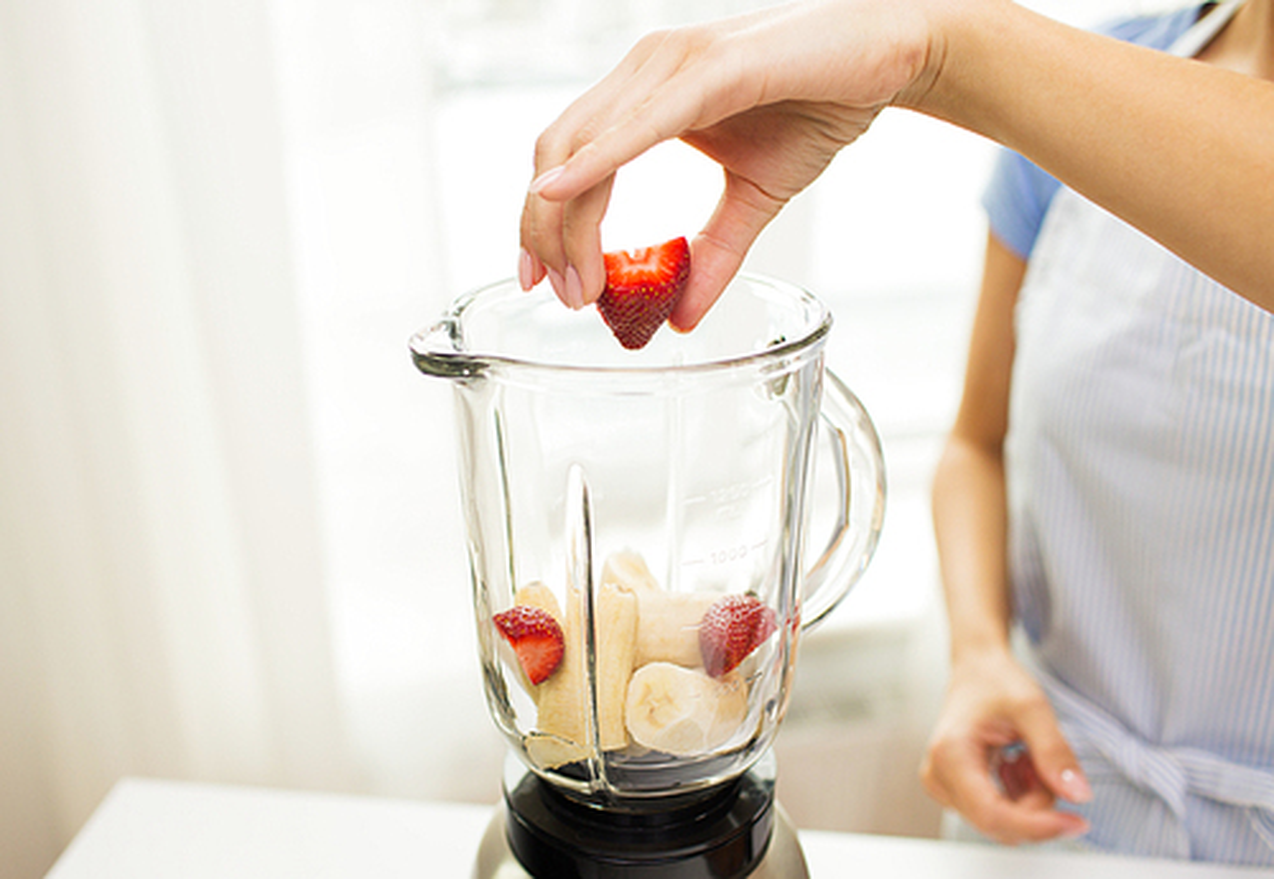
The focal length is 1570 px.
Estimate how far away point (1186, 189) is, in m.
0.551
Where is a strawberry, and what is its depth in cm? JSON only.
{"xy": [643, 289], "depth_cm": 56.4}
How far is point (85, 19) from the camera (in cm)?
90.4
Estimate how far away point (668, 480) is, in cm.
58.7
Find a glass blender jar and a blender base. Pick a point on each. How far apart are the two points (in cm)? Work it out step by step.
Glass blender jar: pixel (651, 566), depth ~ 60.9 cm
Blender base: pixel (640, 844), depth ~ 57.4 cm
Offset in the image plane ~ 9.9 cm
Depth offset = 60.9 - 57.4 = 3.5 cm
Distance = sqrt(offset in the image plane**2 + depth offset**2) = sqrt(9.9**2 + 3.5**2) = 10.5 cm
